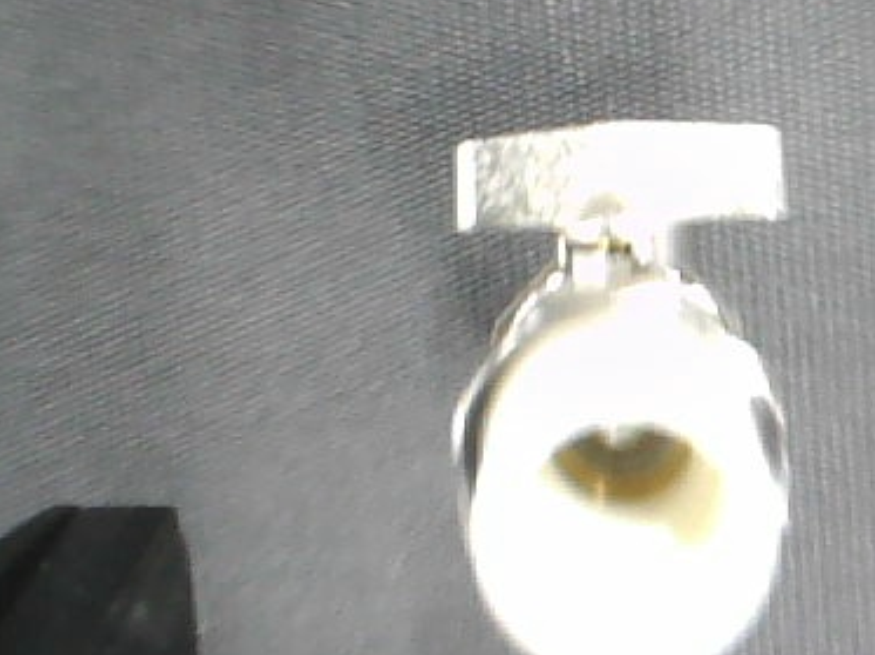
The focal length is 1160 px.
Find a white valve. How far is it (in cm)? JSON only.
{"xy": [618, 419], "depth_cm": 13.2}
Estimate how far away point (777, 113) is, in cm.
20.8
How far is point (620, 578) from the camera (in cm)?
13.7
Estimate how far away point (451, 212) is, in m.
0.21
